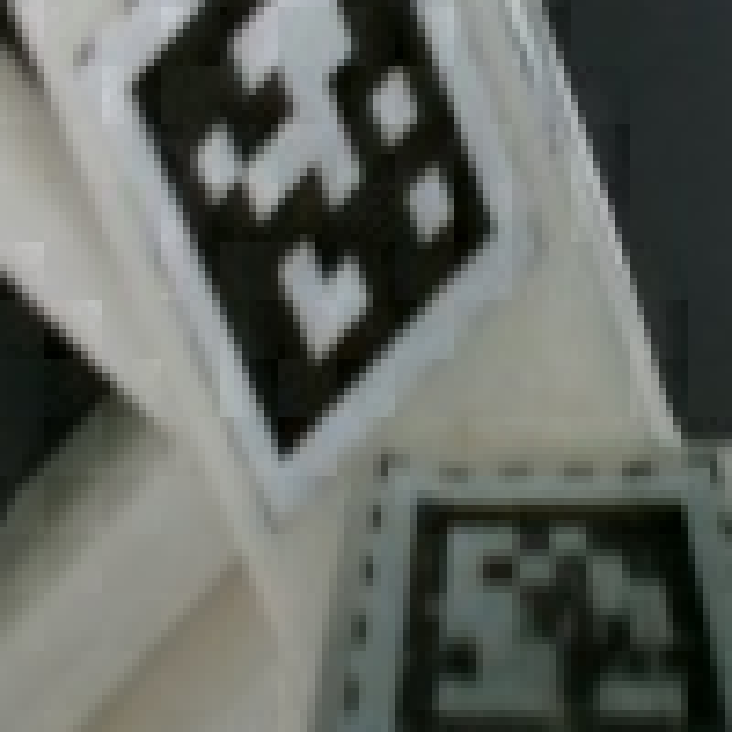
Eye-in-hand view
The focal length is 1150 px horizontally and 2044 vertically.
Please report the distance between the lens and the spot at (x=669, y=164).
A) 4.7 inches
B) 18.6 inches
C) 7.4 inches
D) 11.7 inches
C)
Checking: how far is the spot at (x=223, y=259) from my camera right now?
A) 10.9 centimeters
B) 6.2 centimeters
A)
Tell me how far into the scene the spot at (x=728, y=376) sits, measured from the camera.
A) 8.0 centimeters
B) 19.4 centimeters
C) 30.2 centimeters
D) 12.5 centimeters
B)
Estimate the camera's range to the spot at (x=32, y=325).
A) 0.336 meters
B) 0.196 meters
B)
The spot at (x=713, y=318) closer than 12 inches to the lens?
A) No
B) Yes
B)
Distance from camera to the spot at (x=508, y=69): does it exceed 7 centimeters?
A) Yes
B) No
A)
